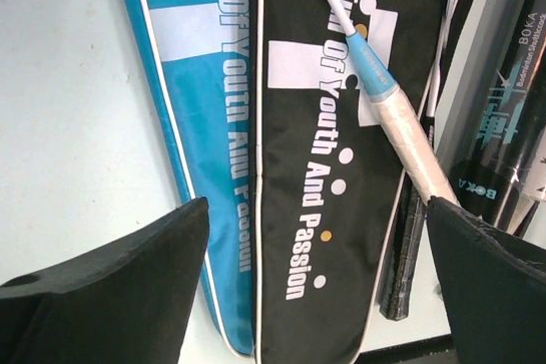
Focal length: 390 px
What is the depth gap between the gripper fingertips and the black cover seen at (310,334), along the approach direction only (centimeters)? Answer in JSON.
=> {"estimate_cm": 1}
